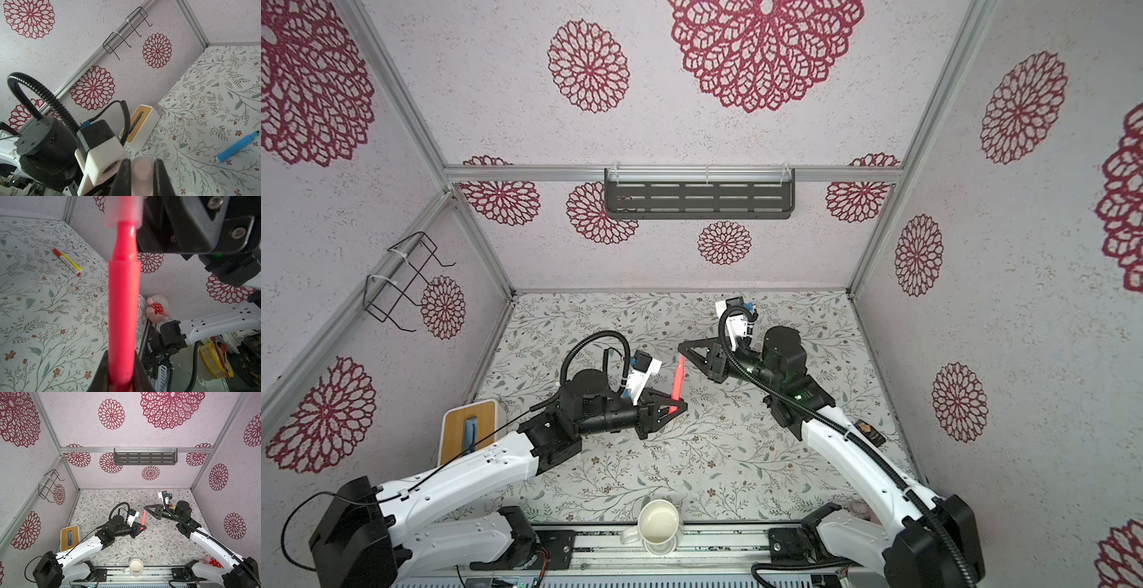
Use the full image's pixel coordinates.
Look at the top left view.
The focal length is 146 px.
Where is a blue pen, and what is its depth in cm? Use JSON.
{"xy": [235, 146], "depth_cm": 36.8}
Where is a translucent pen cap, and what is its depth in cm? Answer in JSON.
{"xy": [141, 183], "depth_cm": 7.4}
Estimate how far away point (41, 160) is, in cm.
18.5
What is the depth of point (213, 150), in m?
0.410
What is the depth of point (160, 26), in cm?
74.7
